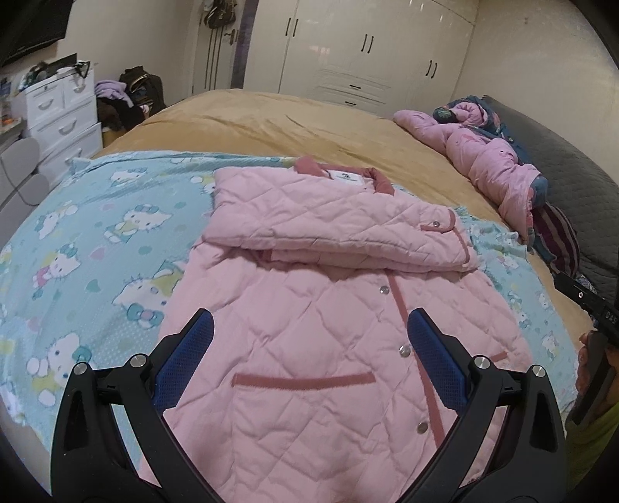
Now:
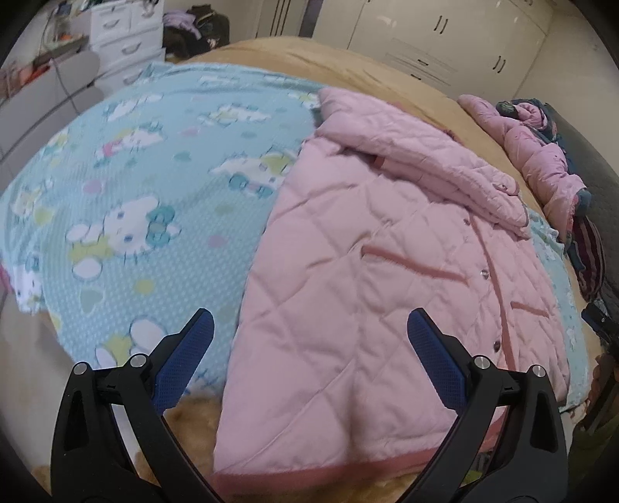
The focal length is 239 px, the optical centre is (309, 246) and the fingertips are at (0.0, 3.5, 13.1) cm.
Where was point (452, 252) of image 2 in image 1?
[354, 344]
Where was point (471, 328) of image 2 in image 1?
[375, 427]
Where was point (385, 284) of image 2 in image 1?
[255, 413]
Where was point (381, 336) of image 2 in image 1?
[255, 458]
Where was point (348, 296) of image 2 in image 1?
[219, 428]
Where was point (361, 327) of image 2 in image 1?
[235, 450]
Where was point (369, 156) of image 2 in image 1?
[255, 251]
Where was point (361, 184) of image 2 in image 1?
[243, 294]
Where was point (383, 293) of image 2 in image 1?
[253, 421]
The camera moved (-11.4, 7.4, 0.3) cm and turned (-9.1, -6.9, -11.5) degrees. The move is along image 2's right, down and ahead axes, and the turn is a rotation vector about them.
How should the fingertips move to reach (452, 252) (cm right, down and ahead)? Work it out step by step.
Same point in image 1: (354, 344)
Lens distortion: too large to triangulate
Depth by eye ≈ 25.5 cm
Right of the camera ≈ 17.5 cm
Down from the camera ≈ 0.7 cm
From the fingertips = (right, down, depth) - fingertips = (17.5, 0.7, 25.5) - (0.0, 3.5, 13.1) = (17.5, -2.8, 12.4) cm
Is that point where the fingertips would close? no
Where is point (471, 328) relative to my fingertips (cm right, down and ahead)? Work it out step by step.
Same point in image 1: (375, 427)
Lens distortion: too large to triangulate
Depth by eye ≈ 19.5 cm
Right of the camera ≈ 16.7 cm
Down from the camera ≈ 8.5 cm
From the fingertips = (right, down, depth) - fingertips = (16.7, 8.5, 19.5) - (0.0, 3.5, 13.1) = (16.7, 5.0, 6.4) cm
Is that point where the fingertips would close? no
